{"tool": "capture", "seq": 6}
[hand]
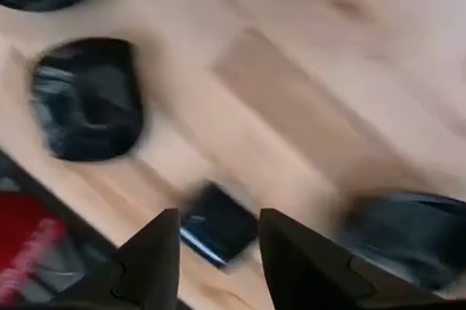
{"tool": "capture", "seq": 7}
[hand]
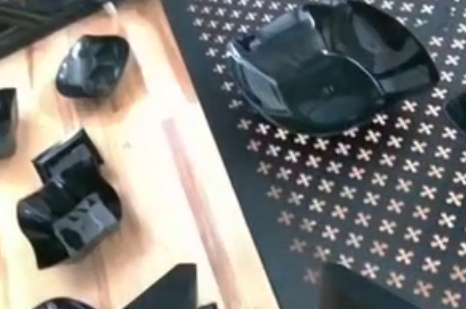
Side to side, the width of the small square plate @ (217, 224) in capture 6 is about 57 millimetres.
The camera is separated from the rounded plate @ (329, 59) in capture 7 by 252 millimetres.
